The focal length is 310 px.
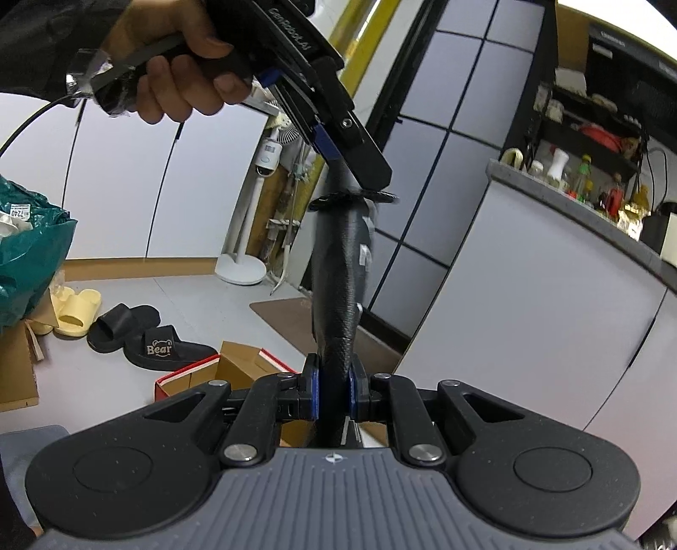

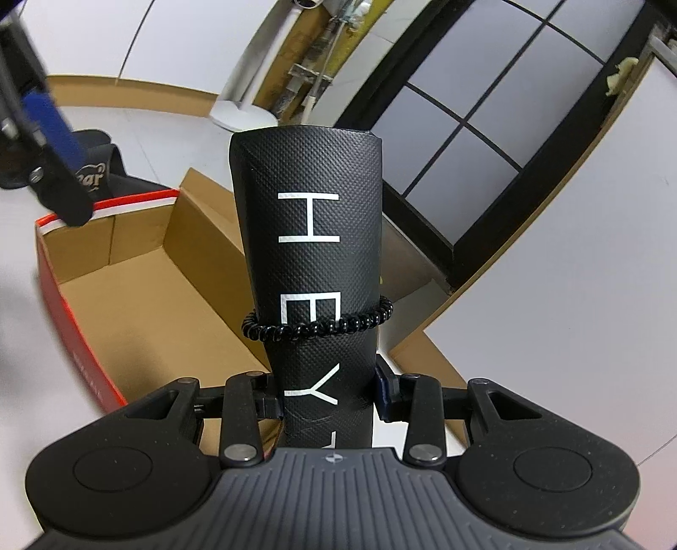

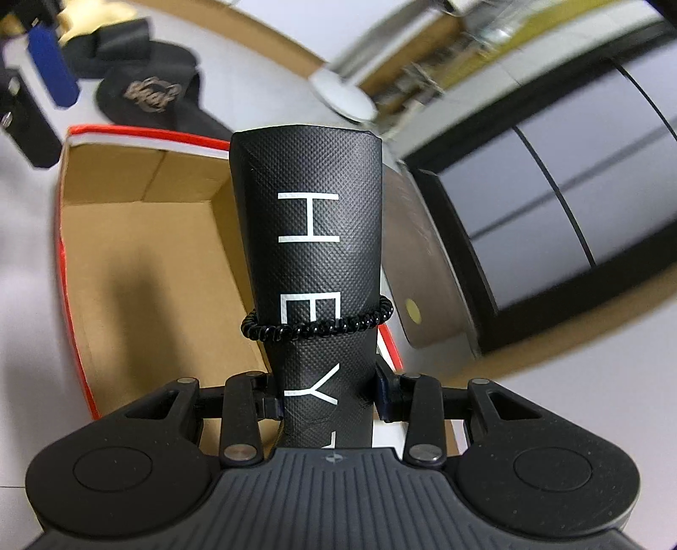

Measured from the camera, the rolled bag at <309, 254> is 86 mm away.
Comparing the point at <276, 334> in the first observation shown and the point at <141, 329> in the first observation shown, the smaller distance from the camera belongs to the point at <141, 329> in the first observation shown.
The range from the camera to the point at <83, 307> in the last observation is 210 mm.
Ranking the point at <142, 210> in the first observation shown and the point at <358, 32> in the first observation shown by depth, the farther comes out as the point at <358, 32> in the first observation shown.
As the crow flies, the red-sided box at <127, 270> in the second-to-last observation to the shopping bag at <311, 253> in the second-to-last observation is 371 mm.
